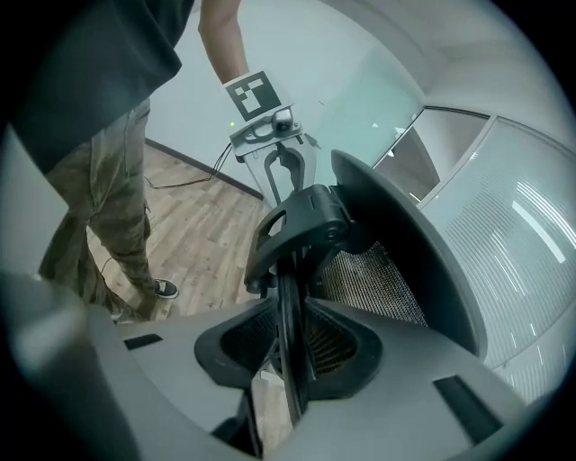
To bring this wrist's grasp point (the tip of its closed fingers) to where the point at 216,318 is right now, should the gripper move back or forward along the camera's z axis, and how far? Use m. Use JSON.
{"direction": "back", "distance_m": 0.044}

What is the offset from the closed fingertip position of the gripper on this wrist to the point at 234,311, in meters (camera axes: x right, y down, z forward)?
(-0.027, -0.002, -0.032)

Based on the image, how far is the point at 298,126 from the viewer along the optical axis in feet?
0.554

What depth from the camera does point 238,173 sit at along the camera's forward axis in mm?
1662

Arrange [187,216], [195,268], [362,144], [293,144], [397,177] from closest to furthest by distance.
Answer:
[293,144] → [195,268] → [187,216] → [362,144] → [397,177]

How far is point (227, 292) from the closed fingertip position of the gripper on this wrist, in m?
0.958

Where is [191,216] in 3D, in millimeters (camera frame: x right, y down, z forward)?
(-897, -124, 1087)

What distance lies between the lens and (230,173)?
166.5 centimetres

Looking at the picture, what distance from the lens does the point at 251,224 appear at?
146.4 centimetres

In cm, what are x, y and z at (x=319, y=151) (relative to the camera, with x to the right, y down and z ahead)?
(34.5, -90.8, 142.9)

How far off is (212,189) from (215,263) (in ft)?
3.197

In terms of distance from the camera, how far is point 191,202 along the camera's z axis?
118.3 centimetres

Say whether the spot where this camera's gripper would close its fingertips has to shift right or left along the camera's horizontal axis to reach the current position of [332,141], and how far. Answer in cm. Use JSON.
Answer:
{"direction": "right", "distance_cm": 49.6}

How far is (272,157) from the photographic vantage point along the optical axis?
194 millimetres

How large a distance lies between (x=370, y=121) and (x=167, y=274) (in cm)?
229.7

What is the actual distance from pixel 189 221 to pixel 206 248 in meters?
0.309

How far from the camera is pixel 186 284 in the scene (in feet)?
2.424

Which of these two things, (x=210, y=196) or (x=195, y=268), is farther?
(x=210, y=196)

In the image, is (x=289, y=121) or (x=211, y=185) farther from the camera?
(x=211, y=185)

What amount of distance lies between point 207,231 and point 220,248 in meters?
0.203

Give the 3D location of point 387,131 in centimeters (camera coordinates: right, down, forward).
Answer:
(113.0, -114.2, 115.6)

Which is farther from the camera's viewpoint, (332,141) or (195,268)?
(332,141)

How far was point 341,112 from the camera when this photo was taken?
1.117 meters

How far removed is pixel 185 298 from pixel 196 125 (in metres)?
1.920

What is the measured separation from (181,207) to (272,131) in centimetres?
135.2

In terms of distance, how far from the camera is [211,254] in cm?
99.1

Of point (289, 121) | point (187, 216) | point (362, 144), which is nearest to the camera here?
point (289, 121)
